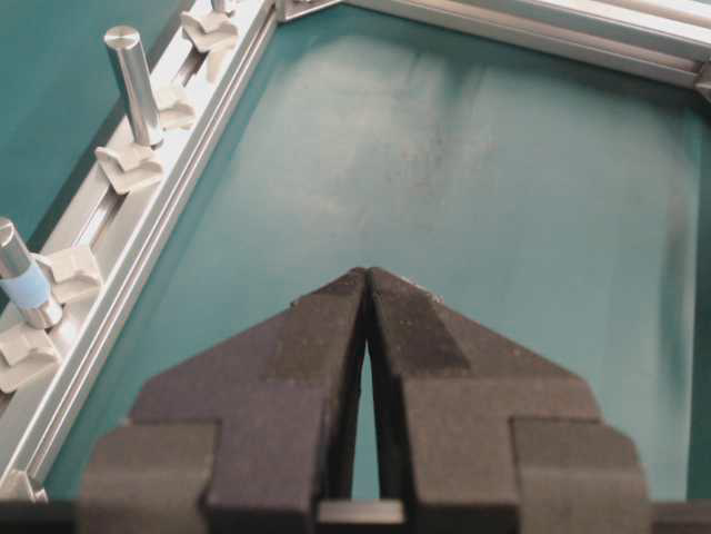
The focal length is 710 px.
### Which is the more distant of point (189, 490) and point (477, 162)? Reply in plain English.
Point (477, 162) is more distant.

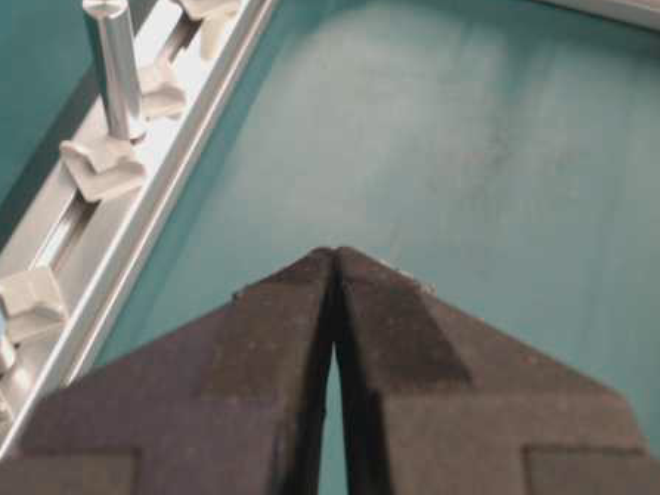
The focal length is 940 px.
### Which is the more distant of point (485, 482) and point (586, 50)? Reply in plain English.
Point (586, 50) is more distant.

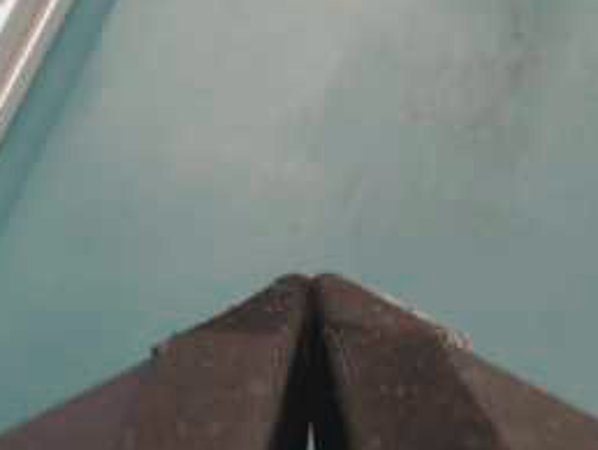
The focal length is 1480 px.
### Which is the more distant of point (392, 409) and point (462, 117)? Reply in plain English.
Point (462, 117) is more distant.

